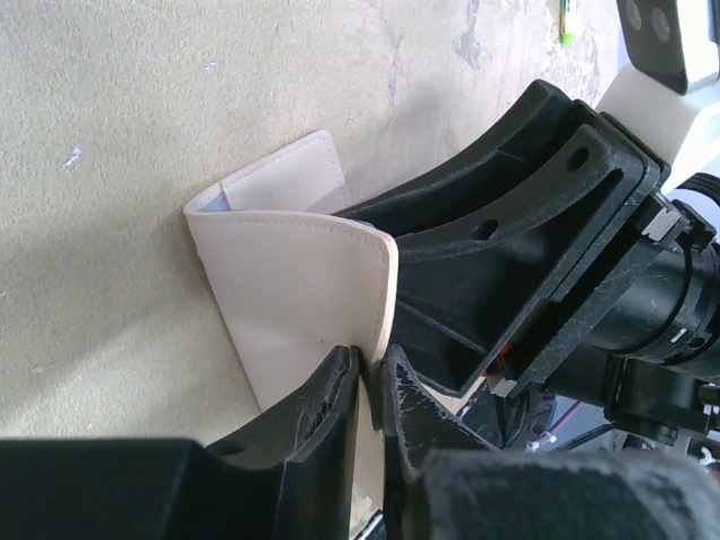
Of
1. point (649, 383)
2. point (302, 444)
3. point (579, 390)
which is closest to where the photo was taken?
point (302, 444)

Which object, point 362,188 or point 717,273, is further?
point 362,188

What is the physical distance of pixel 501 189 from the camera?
0.175 meters

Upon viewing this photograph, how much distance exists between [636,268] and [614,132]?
0.138 ft

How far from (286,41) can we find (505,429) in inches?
13.56

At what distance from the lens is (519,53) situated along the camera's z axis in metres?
0.342

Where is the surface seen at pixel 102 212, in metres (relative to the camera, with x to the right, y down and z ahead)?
(-0.076, -0.017, 0.150)

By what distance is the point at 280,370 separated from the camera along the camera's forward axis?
0.584ft

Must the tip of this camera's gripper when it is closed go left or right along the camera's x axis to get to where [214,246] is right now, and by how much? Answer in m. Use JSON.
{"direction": "left", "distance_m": 0.051}

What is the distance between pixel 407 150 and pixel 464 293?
0.387 feet

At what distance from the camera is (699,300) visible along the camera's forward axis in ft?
0.533

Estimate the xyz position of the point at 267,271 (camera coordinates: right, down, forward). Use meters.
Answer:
(-0.029, 0.001, 0.158)

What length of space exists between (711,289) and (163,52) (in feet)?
0.662

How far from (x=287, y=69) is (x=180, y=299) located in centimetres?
9.7

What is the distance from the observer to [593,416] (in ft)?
1.514

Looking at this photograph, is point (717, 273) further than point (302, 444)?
Yes

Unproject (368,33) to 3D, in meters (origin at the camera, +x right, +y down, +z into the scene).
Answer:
(0.004, -0.109, 0.223)

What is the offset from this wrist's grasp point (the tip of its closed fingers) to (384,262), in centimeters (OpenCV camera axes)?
(0.3, -2.8, -2.1)

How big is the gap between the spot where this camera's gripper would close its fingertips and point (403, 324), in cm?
3.0

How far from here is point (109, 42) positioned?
5.67 inches

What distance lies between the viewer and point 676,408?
351mm

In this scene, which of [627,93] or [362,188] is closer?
[627,93]

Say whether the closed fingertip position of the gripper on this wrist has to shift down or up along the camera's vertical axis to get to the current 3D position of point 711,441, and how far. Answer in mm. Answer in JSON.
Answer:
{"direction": "down", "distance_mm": 95}

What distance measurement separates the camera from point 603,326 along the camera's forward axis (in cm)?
16.4

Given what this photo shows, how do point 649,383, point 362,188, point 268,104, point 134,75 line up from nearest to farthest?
point 134,75 < point 268,104 < point 362,188 < point 649,383

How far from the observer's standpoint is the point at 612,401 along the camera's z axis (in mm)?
390
